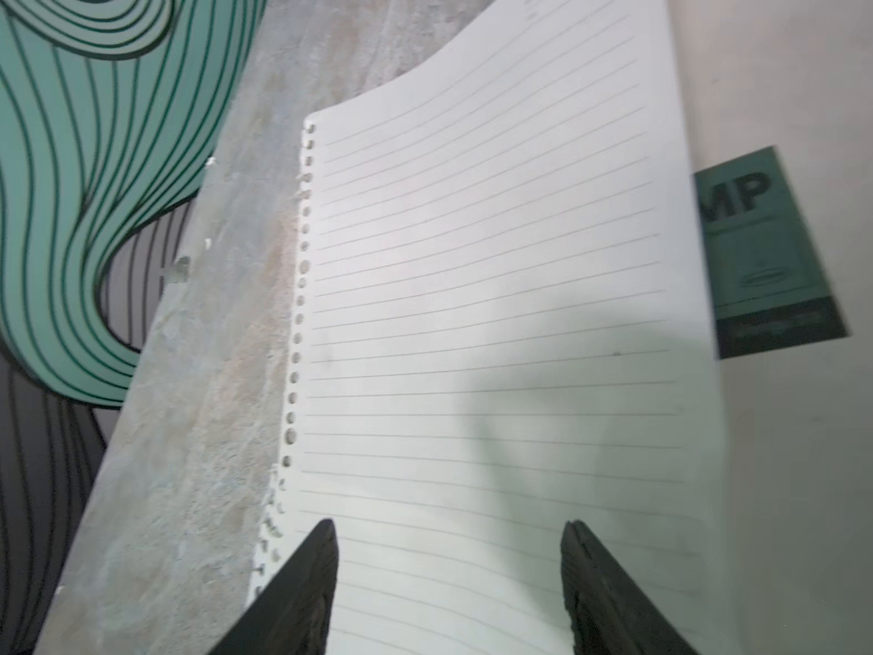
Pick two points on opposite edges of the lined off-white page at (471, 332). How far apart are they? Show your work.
Physical size ~ 18.2 cm
Opposite edges: (291, 333), (710, 331)
Size in pixels = sqrt((710 - 291)**2 + (333 - 331)**2) = 419 px
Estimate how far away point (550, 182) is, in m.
0.147
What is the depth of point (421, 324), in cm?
16.3
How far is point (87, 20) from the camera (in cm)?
25.0
